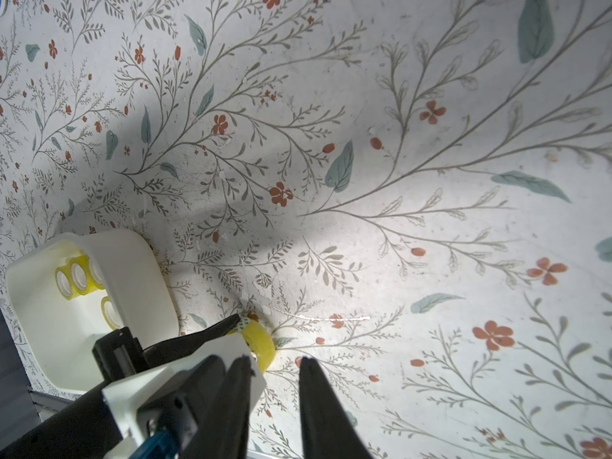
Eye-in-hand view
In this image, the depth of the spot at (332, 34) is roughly 16.4 centimetres.
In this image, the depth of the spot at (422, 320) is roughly 19.0 centimetres.
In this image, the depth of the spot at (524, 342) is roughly 17.2 centimetres.
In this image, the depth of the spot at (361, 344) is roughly 21.1 centimetres.
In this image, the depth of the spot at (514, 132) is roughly 14.8 centimetres.
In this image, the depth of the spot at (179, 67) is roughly 20.7 centimetres.
